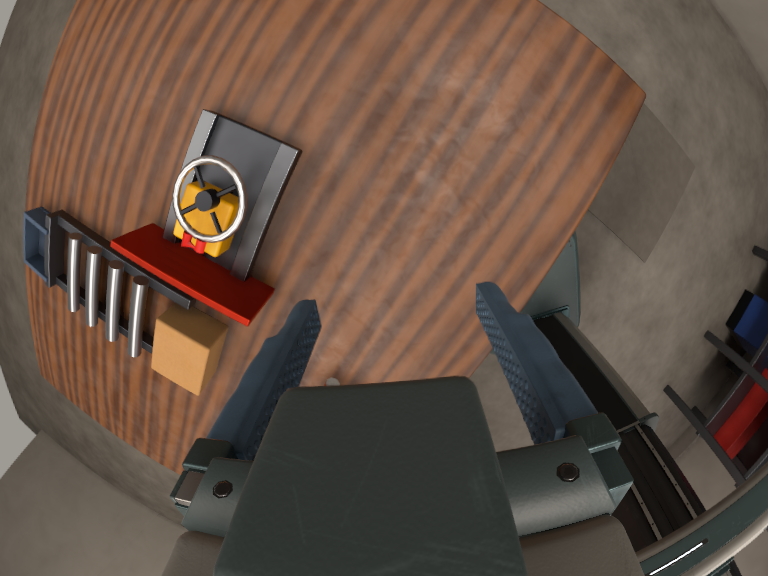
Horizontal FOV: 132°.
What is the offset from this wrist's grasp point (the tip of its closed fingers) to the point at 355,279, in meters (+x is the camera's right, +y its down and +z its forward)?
(-0.054, -0.023, 0.385)

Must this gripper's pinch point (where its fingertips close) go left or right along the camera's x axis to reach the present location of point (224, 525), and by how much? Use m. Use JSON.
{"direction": "left", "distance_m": 0.036}

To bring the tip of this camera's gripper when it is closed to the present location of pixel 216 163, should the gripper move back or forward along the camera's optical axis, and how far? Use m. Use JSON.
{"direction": "forward", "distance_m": 0.196}

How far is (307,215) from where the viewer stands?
513 mm

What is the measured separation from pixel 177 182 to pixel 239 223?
111 mm

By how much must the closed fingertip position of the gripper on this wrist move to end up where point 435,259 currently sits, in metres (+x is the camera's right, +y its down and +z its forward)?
(0.078, -0.056, 0.369)

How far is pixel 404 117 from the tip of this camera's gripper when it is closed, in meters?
0.387

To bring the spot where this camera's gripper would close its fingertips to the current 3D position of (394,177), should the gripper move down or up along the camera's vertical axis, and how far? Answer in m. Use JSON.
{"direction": "up", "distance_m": 0.178}

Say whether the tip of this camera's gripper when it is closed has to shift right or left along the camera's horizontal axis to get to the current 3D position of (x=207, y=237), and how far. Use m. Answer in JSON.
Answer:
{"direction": "left", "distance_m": 0.245}

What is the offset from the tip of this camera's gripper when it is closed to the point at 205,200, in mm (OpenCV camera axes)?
(-236, -122, 207)

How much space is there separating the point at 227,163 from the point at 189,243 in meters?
0.126

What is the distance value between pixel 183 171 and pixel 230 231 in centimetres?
10.8

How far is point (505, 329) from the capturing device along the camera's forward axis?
0.118 m

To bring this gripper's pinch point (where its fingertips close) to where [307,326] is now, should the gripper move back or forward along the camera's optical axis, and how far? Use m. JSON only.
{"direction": "back", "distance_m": 0.019}

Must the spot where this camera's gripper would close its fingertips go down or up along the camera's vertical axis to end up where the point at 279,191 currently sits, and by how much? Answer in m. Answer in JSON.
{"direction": "up", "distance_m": 0.153}

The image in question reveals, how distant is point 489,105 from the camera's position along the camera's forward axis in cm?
43.7

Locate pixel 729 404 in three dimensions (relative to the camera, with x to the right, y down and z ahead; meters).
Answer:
(2.256, 0.761, 1.219)

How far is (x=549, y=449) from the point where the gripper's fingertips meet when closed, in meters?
0.119

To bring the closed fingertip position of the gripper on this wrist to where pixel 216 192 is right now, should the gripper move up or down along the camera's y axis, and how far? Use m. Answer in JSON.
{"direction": "up", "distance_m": 0.136}

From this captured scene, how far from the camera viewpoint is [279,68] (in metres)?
0.420
